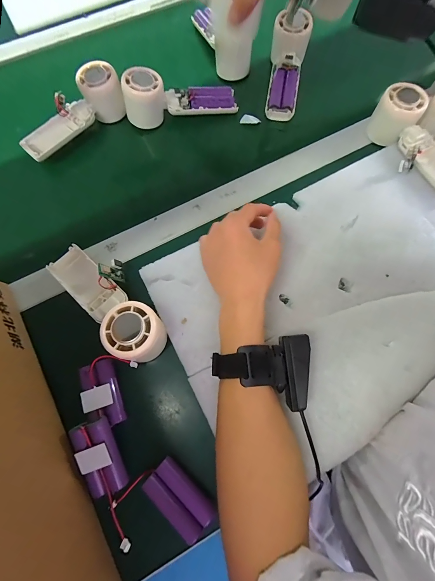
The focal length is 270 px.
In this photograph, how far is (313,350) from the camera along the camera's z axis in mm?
295

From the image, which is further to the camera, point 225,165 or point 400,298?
point 225,165

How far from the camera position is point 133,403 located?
0.296 metres

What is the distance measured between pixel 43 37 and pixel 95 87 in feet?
0.809

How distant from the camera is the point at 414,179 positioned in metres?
0.362

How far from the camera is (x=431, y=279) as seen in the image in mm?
321

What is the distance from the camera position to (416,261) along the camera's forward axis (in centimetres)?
33.2

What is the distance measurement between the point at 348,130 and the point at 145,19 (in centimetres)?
41.1

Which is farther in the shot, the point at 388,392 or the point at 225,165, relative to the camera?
the point at 225,165

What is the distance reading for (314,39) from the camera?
1.511ft

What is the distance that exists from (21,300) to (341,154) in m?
0.475

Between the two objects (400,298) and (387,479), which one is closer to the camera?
(387,479)

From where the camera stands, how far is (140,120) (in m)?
0.402

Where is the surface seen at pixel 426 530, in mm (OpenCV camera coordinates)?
(131, 150, 170)

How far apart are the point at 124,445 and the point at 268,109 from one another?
47.9 centimetres

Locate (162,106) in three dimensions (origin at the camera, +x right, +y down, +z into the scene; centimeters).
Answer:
(-8.0, -26.8, 39.7)

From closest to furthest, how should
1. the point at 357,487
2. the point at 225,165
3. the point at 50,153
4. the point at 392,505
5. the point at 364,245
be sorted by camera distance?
the point at 392,505, the point at 357,487, the point at 364,245, the point at 50,153, the point at 225,165

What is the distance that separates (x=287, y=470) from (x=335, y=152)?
0.413 m

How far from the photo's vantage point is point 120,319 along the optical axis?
0.266m

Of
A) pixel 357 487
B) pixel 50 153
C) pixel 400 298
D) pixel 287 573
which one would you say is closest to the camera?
pixel 287 573

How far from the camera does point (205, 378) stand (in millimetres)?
289

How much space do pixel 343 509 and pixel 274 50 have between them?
0.613 metres

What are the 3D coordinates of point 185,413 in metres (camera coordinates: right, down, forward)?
(-0.037, 0.140, 0.312)
